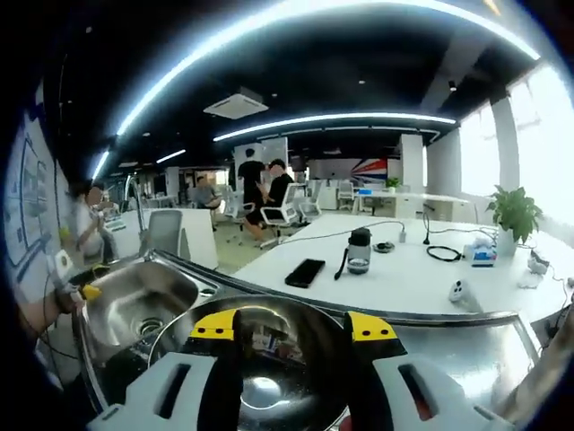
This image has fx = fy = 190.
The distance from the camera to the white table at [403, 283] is 0.46 metres.
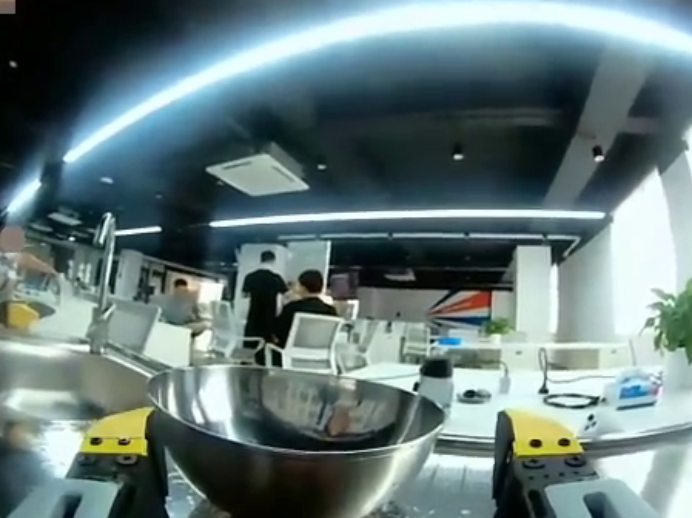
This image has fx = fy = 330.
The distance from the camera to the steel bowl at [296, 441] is 0.23 metres.
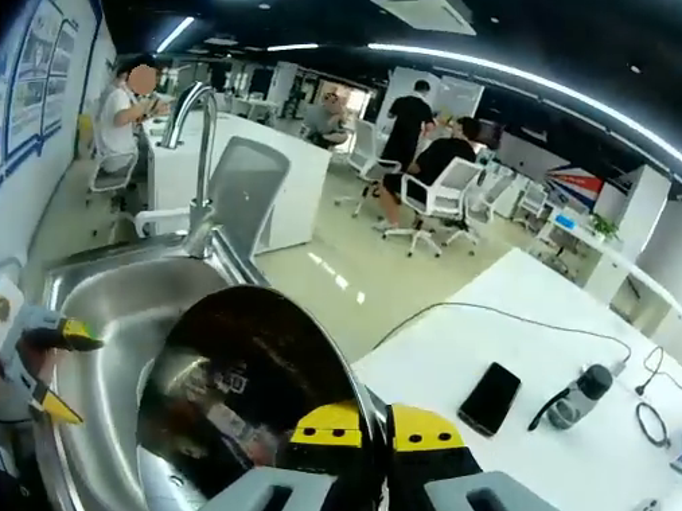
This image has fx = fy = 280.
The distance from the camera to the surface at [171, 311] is 0.50 metres.
